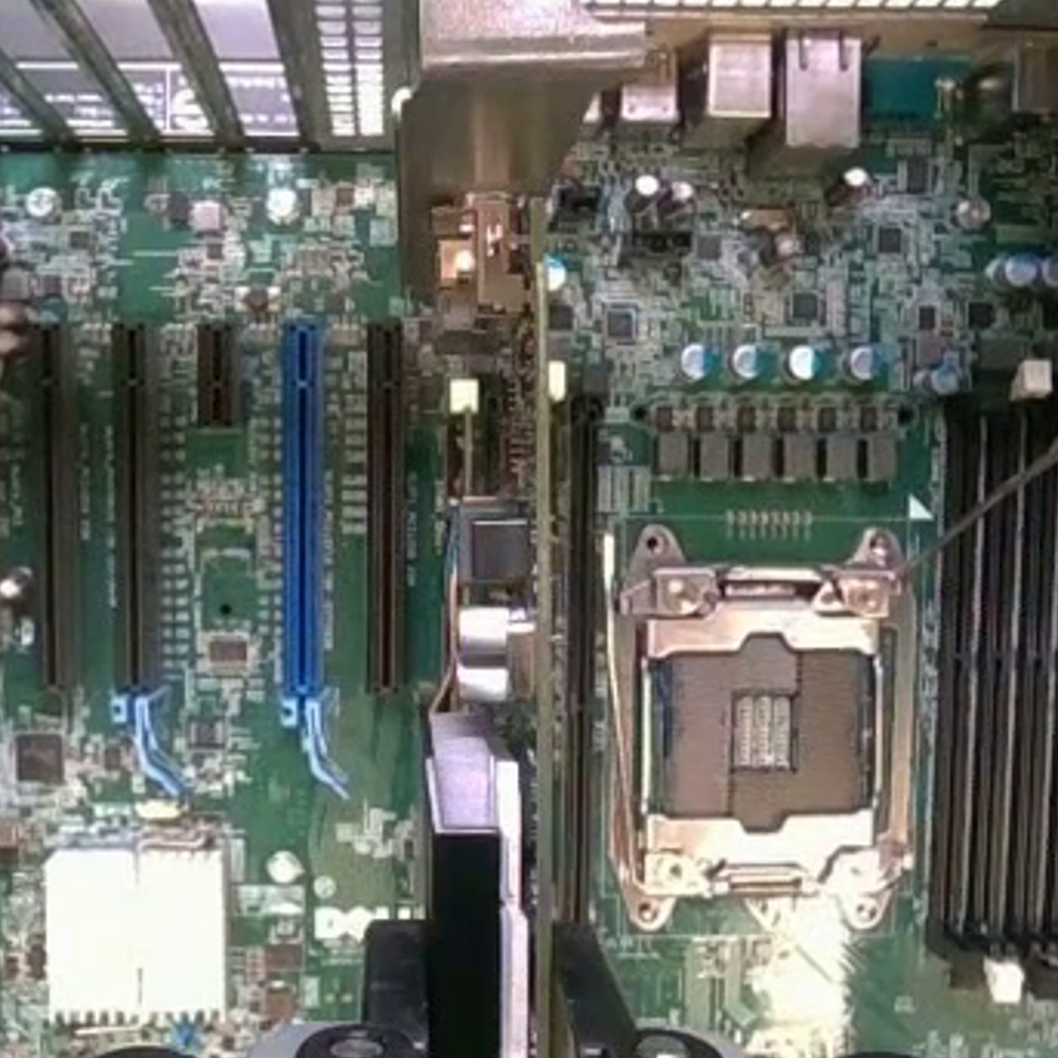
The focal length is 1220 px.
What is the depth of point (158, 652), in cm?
30.3
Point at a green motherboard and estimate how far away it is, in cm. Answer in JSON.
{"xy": [69, 744], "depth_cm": 30.5}
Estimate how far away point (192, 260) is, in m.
0.296
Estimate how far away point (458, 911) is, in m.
0.143
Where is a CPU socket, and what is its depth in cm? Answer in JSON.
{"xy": [760, 680], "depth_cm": 30.4}
